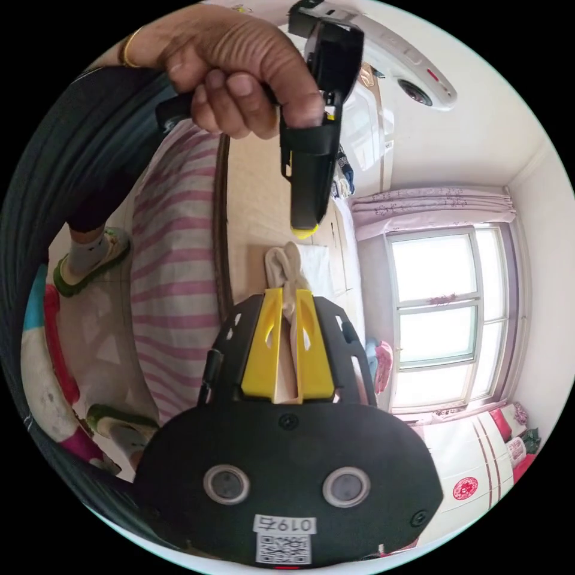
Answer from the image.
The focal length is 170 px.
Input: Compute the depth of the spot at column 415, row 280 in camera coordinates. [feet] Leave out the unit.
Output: 8.0
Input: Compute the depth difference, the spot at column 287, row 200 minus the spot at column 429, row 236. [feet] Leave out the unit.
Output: -6.2
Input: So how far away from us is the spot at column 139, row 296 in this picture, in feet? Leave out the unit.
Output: 0.9
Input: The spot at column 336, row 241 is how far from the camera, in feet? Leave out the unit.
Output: 2.9
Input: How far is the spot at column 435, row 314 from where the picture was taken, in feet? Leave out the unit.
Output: 7.5
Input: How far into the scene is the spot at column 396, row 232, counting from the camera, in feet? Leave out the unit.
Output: 8.2
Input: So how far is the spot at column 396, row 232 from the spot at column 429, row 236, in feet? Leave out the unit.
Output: 2.0
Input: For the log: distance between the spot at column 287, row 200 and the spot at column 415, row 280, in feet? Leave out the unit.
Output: 10.0
